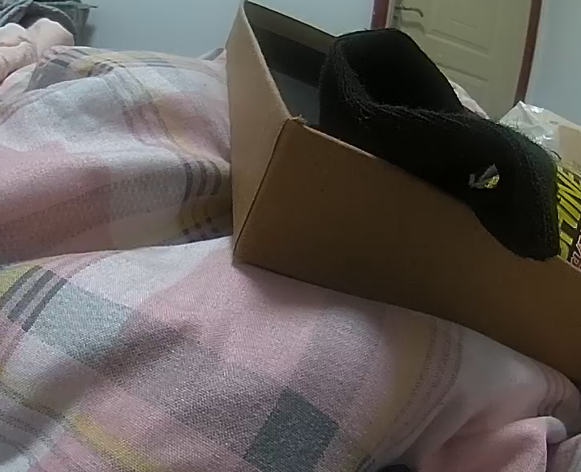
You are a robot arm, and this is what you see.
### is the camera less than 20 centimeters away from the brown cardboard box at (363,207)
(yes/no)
Yes

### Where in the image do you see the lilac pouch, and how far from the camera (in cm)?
This photo doesn't show any lilac pouch.

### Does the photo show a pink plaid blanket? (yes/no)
Yes

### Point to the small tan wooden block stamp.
The camera can't see the small tan wooden block stamp from here.

